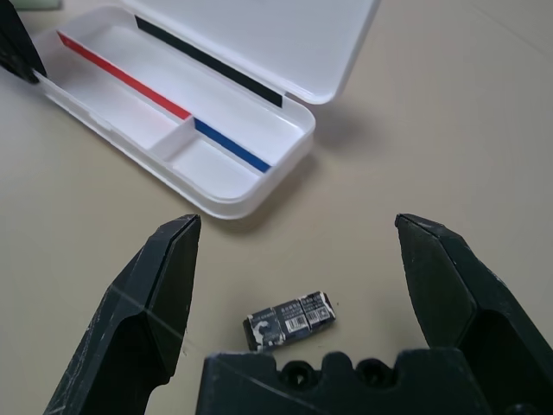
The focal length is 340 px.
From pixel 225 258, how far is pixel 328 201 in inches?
2.88

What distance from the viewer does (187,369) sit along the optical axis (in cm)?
15.1

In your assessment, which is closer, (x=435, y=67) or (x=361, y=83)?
(x=361, y=83)

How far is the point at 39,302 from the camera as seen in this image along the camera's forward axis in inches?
6.20

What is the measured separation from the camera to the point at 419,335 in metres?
0.173

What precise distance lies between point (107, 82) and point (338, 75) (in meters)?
0.156

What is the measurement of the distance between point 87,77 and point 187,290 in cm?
19.8

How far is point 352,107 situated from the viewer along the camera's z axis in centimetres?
26.1

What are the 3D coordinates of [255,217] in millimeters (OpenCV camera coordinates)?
(-9, 6, 198)

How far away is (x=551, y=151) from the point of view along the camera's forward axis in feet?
0.868

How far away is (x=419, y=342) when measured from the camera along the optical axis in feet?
0.559

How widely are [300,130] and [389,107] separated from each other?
0.274ft

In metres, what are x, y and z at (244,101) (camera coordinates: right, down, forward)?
(-0.019, -0.075, 0.242)

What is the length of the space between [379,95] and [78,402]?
0.904 ft

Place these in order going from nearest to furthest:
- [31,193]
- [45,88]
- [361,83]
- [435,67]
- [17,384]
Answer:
[17,384] → [31,193] → [45,88] → [361,83] → [435,67]

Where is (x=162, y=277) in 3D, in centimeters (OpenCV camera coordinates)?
(-2.8, 1.8, 8.7)

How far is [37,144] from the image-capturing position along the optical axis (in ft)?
0.656

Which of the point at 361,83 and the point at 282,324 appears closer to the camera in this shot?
the point at 282,324

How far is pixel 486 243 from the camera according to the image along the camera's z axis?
20.8 centimetres

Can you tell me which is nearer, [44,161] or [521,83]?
[44,161]

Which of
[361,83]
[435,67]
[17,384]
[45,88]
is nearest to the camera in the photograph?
[17,384]

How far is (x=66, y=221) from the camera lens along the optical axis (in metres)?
0.177

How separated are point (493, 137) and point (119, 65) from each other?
11.38 inches
